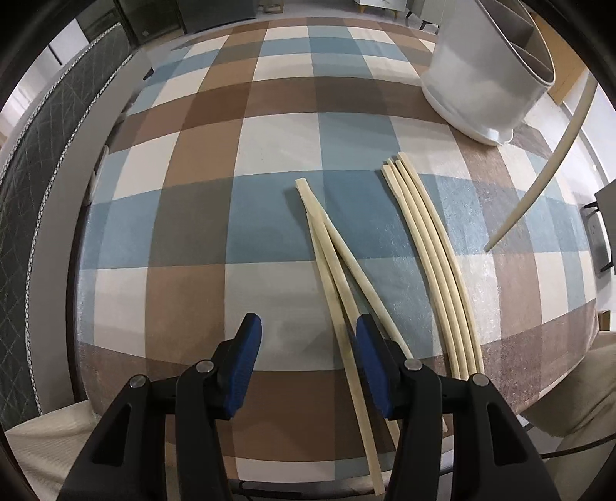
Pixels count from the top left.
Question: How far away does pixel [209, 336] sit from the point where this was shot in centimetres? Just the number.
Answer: 13.0

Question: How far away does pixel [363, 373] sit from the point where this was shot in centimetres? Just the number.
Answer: 12.3

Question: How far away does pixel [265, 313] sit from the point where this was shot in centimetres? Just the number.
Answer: 13.3

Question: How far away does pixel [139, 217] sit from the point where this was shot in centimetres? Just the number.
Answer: 15.0

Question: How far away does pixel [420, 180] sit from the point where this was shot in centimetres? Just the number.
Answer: 14.8

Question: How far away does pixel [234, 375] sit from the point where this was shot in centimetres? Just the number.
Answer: 7.5

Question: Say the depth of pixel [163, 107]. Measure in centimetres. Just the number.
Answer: 18.3

